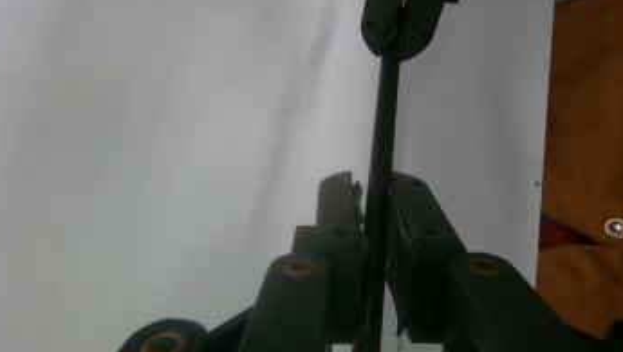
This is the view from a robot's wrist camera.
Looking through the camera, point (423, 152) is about 166 mm away.
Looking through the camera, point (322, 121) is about 169 mm away.
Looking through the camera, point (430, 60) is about 180 mm away.
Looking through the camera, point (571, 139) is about 219 mm away.
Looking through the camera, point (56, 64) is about 172 mm away.
